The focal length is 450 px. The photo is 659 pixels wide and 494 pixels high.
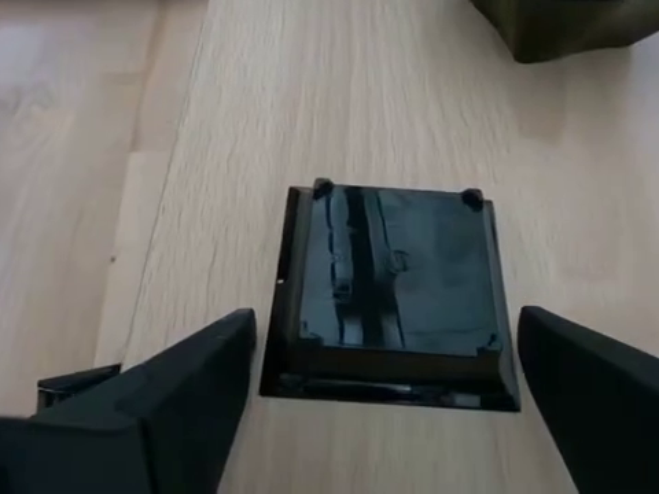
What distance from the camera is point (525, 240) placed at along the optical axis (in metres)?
0.12

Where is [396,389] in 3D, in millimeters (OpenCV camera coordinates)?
(15, 31, 96)

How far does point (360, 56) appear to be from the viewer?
0.16 meters

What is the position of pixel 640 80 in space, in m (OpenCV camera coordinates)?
(0.114, -0.061, 0.159)

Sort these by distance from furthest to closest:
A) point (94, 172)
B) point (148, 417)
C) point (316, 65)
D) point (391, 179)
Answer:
1. point (94, 172)
2. point (316, 65)
3. point (391, 179)
4. point (148, 417)

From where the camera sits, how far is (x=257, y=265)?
11.5cm

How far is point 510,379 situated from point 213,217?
3.35 inches

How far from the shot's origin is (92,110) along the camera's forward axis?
350 millimetres

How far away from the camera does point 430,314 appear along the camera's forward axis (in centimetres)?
10.0

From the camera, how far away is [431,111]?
0.481 feet

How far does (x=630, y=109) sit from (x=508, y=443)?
12.7cm

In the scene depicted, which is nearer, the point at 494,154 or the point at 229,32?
the point at 494,154

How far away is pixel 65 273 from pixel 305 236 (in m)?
0.23

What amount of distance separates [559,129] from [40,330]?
0.933ft

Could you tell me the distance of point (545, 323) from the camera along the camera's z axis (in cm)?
9.3

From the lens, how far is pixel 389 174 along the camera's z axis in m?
0.13

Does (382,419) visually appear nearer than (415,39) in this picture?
Yes
